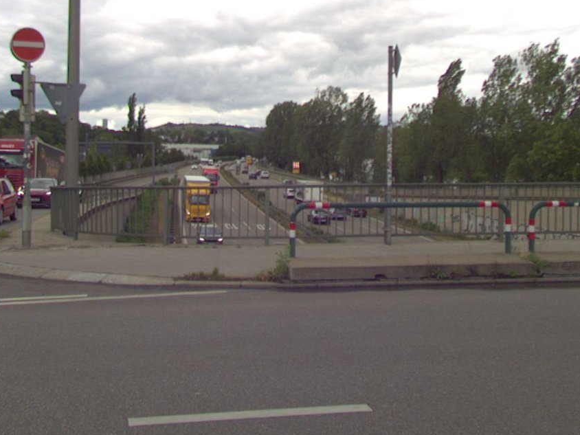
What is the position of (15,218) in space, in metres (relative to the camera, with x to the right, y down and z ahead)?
(-9.45, 0.02, 23.02)

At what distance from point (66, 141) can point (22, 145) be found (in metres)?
27.9

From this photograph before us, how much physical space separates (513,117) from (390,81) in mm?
73510

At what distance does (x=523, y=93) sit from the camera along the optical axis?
75973mm

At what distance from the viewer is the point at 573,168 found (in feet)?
230

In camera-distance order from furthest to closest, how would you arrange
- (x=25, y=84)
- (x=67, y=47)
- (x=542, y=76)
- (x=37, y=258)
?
1. (x=542, y=76)
2. (x=67, y=47)
3. (x=25, y=84)
4. (x=37, y=258)

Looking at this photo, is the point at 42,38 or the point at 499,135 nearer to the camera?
the point at 42,38

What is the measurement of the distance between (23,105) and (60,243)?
274cm

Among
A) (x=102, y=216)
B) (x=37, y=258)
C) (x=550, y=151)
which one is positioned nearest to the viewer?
(x=37, y=258)

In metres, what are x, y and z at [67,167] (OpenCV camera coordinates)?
(-5.17, -1.13, 15.48)

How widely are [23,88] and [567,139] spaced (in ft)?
209

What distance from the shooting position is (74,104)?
12.3 meters

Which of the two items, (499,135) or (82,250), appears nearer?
(82,250)

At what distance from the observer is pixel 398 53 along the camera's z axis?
11.4 metres

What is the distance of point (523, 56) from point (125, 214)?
3006 inches

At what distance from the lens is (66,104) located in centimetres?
1225

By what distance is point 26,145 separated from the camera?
40.9 meters

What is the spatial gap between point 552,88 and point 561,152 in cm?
1043

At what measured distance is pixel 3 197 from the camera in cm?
2079

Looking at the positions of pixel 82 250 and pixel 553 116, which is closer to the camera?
pixel 82 250

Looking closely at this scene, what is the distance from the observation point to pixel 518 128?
77.3 metres

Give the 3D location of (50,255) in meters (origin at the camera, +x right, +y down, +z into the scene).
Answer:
(-3.90, 0.60, 10.99)

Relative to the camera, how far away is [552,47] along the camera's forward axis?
77.8 metres
